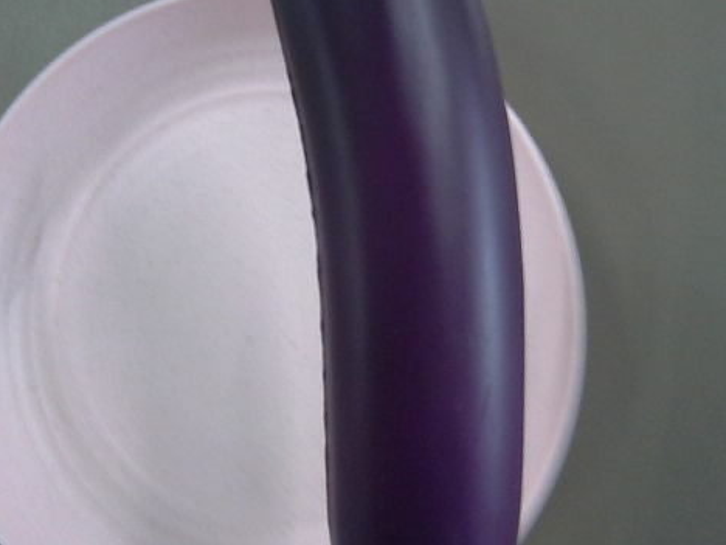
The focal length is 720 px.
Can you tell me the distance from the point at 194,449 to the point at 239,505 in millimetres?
26

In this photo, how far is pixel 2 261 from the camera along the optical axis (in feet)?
0.912

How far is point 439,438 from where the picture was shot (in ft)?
0.333

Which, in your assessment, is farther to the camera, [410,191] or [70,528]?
[70,528]

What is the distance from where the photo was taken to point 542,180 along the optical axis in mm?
238

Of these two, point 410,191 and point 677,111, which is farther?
point 677,111

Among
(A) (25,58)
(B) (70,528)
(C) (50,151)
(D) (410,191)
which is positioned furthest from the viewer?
(A) (25,58)

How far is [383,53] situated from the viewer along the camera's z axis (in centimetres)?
9.6

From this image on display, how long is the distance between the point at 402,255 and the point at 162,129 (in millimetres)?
211

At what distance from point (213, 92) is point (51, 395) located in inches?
5.13

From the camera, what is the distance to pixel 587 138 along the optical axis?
0.864 feet

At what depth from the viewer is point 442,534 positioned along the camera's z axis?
104 mm

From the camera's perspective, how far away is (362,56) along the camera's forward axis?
0.097 meters

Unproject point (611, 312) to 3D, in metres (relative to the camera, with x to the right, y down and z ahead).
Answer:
(0.087, 0.014, 0.253)

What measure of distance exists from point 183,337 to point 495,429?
0.188 meters

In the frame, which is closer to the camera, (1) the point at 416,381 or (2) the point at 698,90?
(1) the point at 416,381

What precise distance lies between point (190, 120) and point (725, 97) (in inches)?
7.93

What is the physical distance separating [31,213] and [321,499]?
0.156m

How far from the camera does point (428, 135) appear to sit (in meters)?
0.097

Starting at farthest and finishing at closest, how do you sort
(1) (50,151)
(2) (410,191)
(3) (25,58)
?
(3) (25,58)
(1) (50,151)
(2) (410,191)

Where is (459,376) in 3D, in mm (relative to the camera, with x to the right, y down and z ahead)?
(13, 14, 100)

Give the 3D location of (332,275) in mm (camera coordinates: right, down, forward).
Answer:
(-4, 0, 106)

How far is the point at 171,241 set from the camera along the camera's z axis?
0.277m
